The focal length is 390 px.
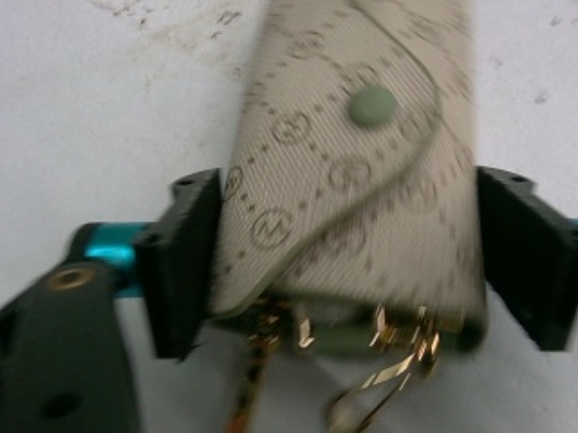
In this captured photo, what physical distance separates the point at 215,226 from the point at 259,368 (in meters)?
0.035

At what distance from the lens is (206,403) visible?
0.092m

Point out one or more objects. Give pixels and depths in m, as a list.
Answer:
- beige key pouch (358, 170): 0.084 m

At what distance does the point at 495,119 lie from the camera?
0.387ft

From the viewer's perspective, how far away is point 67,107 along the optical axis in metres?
0.128

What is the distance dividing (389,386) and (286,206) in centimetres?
4.8

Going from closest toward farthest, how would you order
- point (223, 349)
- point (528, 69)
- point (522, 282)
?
point (522, 282), point (223, 349), point (528, 69)

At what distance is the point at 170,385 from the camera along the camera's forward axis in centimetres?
9.4

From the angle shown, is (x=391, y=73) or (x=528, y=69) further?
(x=528, y=69)

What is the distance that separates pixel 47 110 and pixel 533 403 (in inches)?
6.24

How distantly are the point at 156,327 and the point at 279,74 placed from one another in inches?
2.66

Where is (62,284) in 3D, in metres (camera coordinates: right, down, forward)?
(-0.037, 0.011, 0.066)

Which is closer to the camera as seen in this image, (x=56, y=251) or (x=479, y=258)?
(x=479, y=258)

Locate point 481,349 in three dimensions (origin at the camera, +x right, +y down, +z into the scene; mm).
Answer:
(47, 32, 91)

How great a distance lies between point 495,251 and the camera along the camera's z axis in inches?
3.35

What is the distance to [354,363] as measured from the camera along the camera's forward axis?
9.2 centimetres

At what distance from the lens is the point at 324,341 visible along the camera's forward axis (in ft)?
0.271

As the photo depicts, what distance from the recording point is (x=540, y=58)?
0.127m
